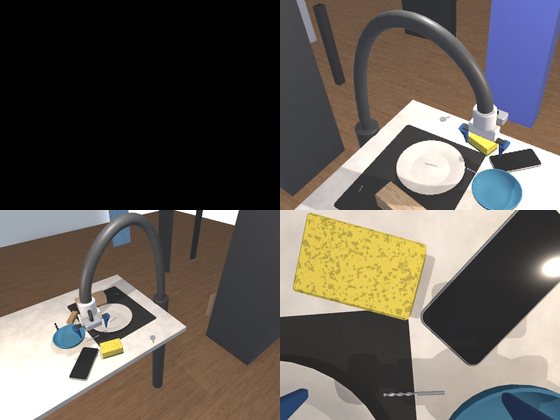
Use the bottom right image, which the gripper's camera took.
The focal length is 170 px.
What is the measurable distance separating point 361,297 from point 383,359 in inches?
2.79

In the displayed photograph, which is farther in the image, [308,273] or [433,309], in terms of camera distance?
[433,309]

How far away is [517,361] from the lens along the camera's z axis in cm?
16.4

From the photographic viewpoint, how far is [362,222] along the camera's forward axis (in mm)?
153

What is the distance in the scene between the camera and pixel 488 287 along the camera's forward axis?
0.491 ft

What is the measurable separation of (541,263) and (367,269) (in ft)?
0.49

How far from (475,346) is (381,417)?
0.390 feet

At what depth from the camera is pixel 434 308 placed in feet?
0.50

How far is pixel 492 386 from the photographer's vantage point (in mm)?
166

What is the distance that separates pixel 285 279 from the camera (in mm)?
157

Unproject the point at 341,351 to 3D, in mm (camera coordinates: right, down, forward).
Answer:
(-77, 36, 163)

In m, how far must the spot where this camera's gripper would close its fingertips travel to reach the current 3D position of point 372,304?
0.07

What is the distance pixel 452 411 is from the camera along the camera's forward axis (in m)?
0.17

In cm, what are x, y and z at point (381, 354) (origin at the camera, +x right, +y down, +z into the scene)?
(-3.8, 3.8, 16.3)

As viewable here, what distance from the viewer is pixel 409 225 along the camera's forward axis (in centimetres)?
15.3

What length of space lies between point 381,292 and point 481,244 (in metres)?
0.10

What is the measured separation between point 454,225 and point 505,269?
6.1cm

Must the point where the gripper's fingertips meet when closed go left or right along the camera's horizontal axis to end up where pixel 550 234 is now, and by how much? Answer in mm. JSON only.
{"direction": "right", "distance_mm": 124}

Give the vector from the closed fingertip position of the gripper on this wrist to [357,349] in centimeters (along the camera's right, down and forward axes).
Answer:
(-5.3, -1.0, 7.1)

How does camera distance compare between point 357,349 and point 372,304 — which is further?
point 357,349

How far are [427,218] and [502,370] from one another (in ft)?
0.53

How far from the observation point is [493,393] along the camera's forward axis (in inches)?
5.00

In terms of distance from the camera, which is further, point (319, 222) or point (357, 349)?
point (357, 349)

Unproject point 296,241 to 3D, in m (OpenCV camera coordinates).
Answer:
(-0.115, -0.069, 0.154)
